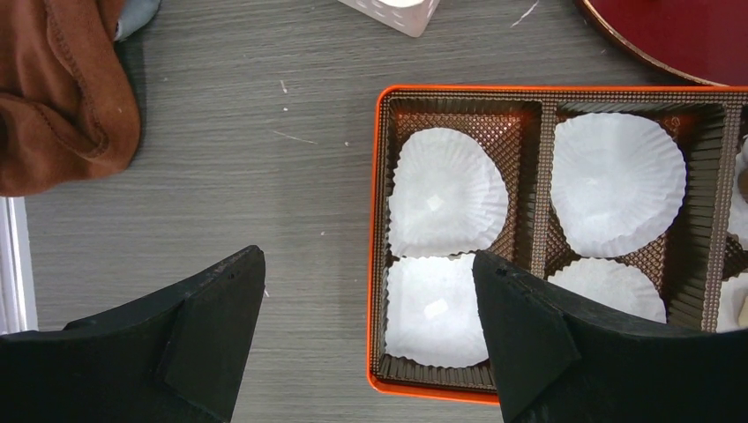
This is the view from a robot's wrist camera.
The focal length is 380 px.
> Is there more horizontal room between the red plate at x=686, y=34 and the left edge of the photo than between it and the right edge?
yes
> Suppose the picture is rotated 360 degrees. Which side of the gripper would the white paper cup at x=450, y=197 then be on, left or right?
right
